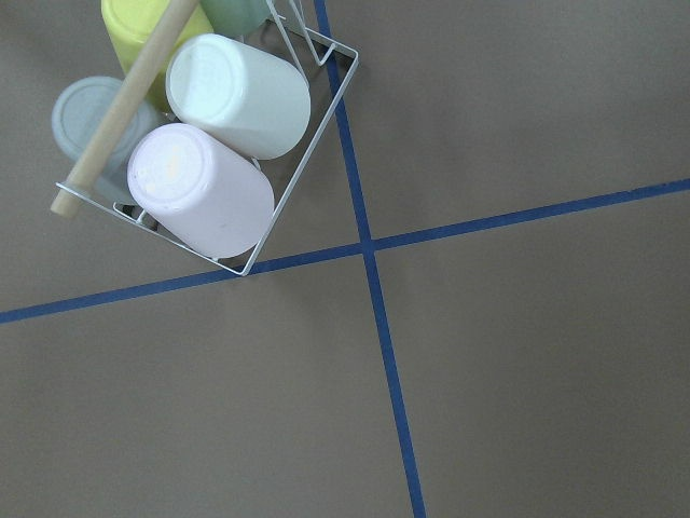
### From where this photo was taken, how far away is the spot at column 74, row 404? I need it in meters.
0.436 meters

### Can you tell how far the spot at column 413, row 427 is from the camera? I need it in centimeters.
42.1 centimeters

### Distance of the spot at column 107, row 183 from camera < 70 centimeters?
yes

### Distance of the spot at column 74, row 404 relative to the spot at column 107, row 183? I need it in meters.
0.222 meters

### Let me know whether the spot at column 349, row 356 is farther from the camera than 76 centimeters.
no

